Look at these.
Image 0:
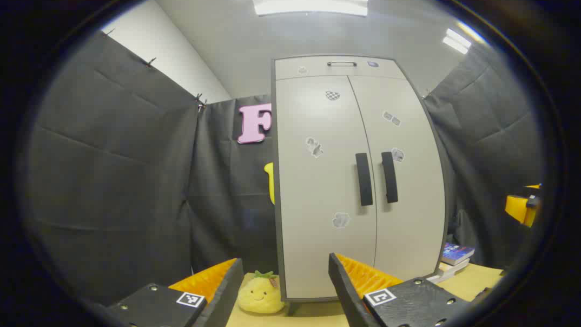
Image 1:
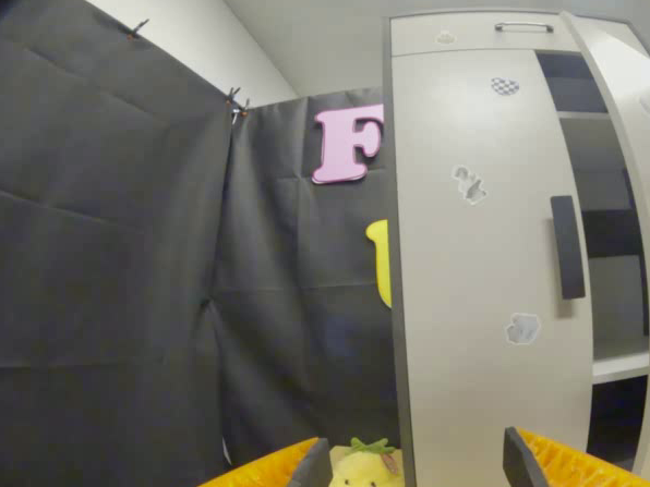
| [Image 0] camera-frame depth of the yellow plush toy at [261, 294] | 41 cm |
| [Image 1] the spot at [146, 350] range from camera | 79 cm |
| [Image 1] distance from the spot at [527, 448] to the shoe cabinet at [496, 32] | 73 cm |
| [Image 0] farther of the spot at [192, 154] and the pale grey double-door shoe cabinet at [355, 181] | the spot at [192, 154] |
